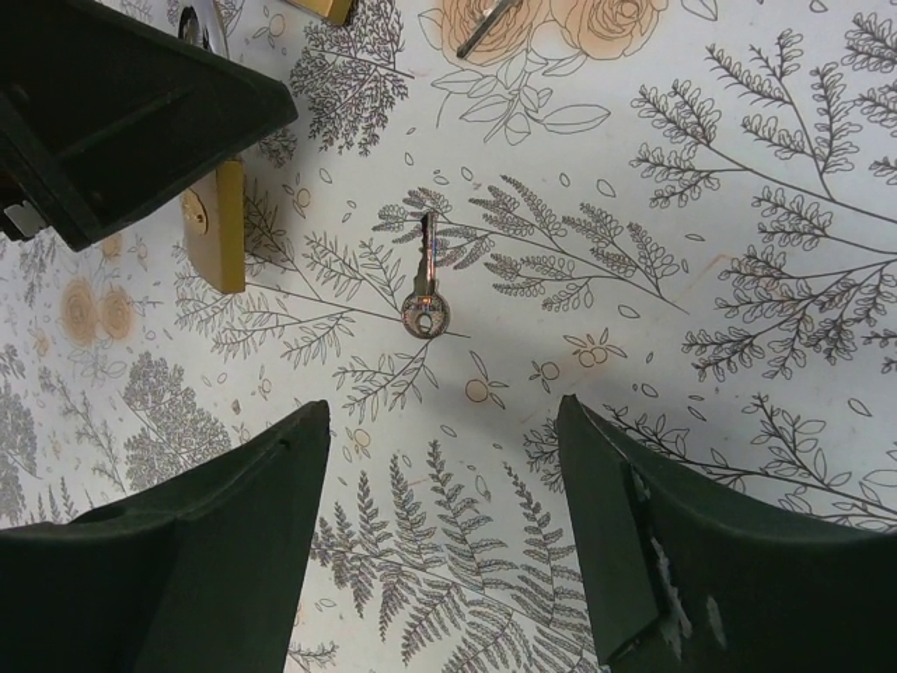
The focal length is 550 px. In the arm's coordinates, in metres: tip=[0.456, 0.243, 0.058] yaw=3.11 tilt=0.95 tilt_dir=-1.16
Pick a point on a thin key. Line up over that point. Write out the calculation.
Thin key: at (463, 49)
Going straight down, the gripper lands at: (506, 395)
Gap right in the picture ≈ -0.015 m
Gap up in the picture ≈ 0.115 m
Picture right, in the arm's axes = (cos(yaw), sin(yaw)) = (cos(3.11), sin(3.11)) = (-1.000, 0.032)
Picture up, in the arm's axes = (-sin(yaw), cos(yaw)) = (-0.032, -1.000)
Move = gap right * picture right + gap up * picture up = -0.015 * (-1.000, 0.032) + 0.115 * (-0.032, -1.000) = (0.011, -0.115) m
New position = tip + move = (0.456, 0.243) + (0.011, -0.115) = (0.467, 0.128) m
Distance to move = sqrt(0.011^2 + (-0.115)^2) = 0.116 m
Lined up already (within 0.02 m)? 0.116 >= 0.02, so no
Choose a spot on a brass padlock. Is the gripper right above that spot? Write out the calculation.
Brass padlock: at (213, 202)
Going straight down, the gripper lands at: (506, 395)
Gap right in the picture ≈ -0.097 m
Gap up in the picture ≈ 0.067 m
Picture right, in the arm's axes = (cos(yaw), sin(yaw)) = (cos(3.11), sin(3.11)) = (-1.000, 0.032)
Picture up, in the arm's axes = (-sin(yaw), cos(yaw)) = (-0.032, -1.000)
Move = gap right * picture right + gap up * picture up = -0.097 * (-1.000, 0.032) + 0.067 * (-0.032, -1.000) = (0.095, -0.070) m
New position = tip + move = (0.456, 0.243) + (0.095, -0.070) = (0.551, 0.173) m
Distance to move = sqrt(0.095^2 + (-0.070)^2) = 0.118 m
Lined up (within 0.02 m)? 0.118 >= 0.02, so no
